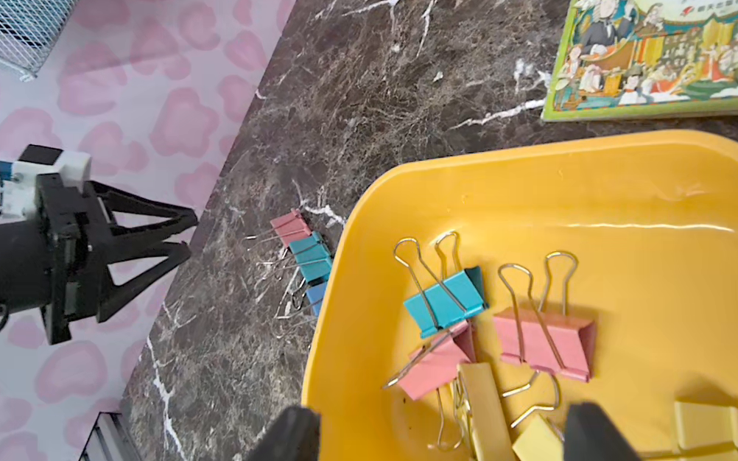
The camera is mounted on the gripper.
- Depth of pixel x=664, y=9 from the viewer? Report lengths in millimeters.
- Around 257 millimeters
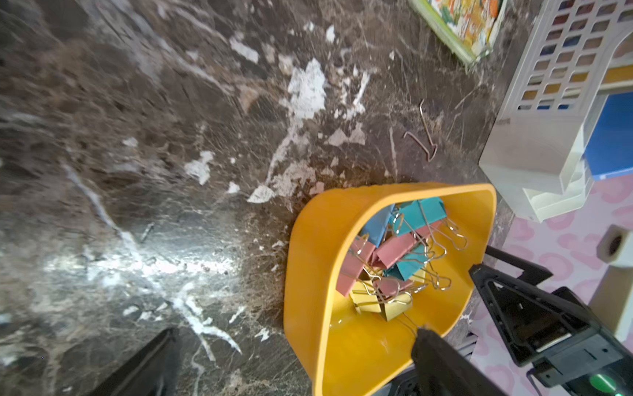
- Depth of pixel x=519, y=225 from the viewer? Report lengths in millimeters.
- Around 672 millimeters
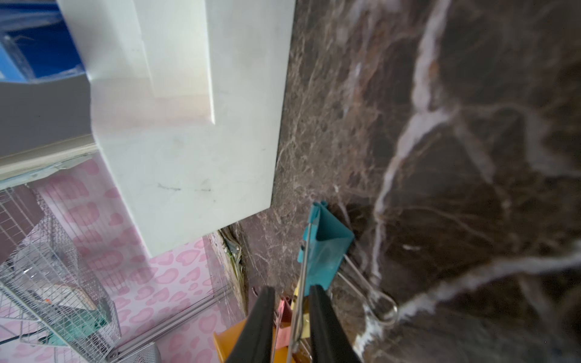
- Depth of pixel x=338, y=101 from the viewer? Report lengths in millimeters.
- Around 91 millimeters
